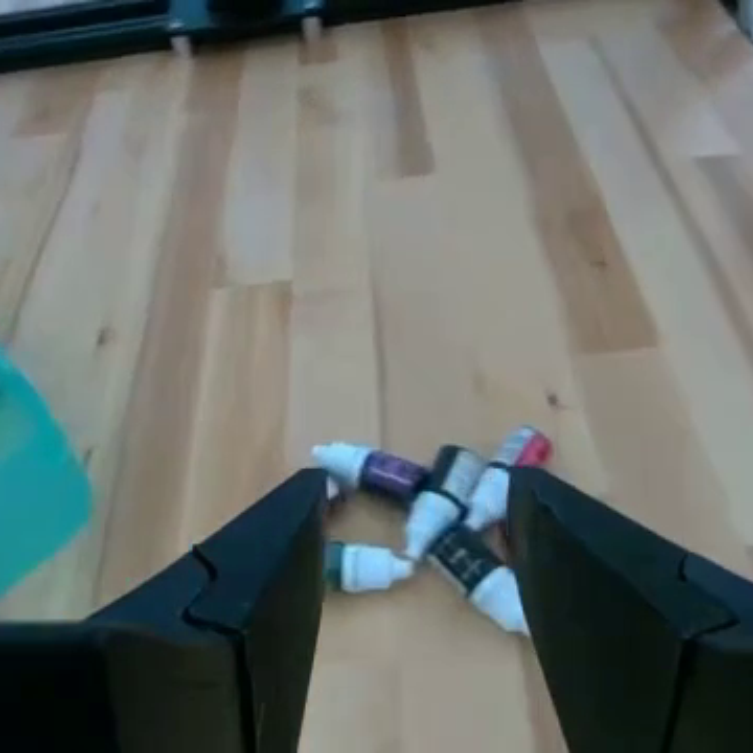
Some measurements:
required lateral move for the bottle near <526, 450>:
right
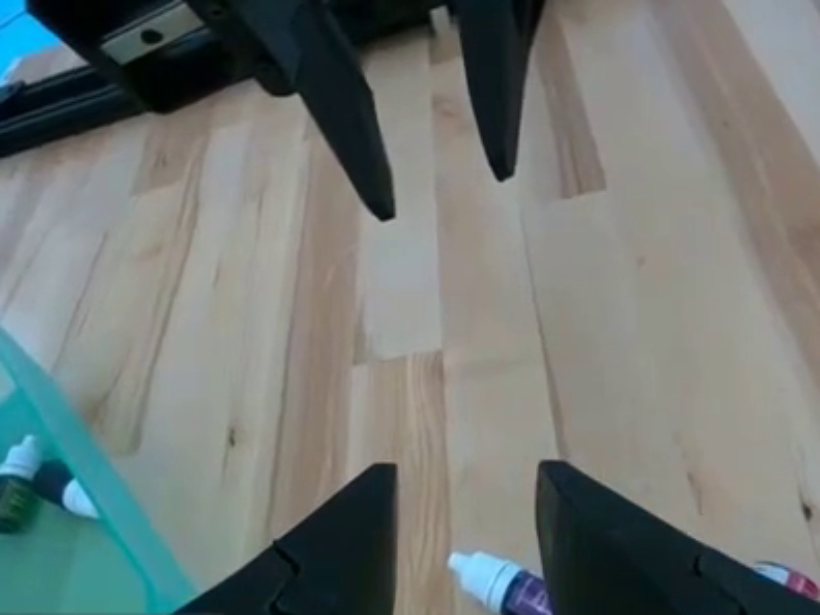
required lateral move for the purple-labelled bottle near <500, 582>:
right
